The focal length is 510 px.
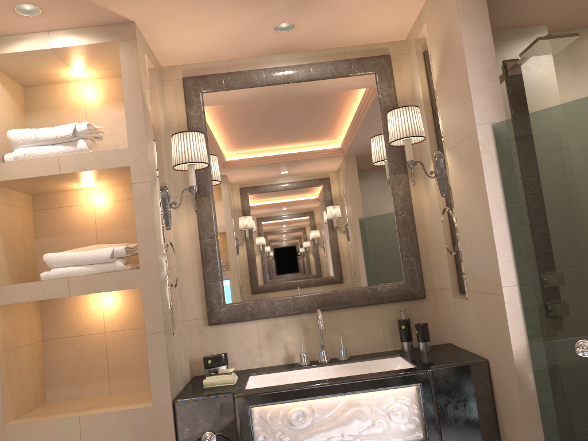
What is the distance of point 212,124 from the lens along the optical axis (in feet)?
8.87

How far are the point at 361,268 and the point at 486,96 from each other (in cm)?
106

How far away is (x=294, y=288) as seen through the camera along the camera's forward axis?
8.61 ft

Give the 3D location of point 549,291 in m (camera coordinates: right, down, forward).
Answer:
(2.18, 0.60, 4.33)

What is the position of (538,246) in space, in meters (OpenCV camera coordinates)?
(2.14, 0.22, 4.46)

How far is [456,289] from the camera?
2.43 meters

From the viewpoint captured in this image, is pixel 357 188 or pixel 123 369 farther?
pixel 357 188

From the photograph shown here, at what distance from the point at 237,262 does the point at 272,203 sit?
0.36 metres

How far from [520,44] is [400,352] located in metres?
1.80

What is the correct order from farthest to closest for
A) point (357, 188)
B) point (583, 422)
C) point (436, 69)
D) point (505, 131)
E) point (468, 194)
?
point (505, 131) → point (583, 422) → point (357, 188) → point (436, 69) → point (468, 194)

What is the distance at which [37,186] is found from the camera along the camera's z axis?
2.37 m

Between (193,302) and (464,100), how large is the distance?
1614 mm

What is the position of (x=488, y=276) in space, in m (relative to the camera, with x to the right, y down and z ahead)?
(0.78, 0.22, 2.04)

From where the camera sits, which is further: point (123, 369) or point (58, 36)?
point (123, 369)

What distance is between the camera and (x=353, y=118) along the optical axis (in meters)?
2.72

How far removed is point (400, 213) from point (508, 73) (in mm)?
980

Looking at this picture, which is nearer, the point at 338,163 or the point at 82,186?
the point at 82,186

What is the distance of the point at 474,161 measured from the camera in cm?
205

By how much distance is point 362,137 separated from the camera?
2.71 metres

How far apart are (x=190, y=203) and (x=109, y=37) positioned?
879 millimetres

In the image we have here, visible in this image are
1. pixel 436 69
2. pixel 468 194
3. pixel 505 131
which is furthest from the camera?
pixel 505 131

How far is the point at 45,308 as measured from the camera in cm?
249

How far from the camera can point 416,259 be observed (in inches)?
104
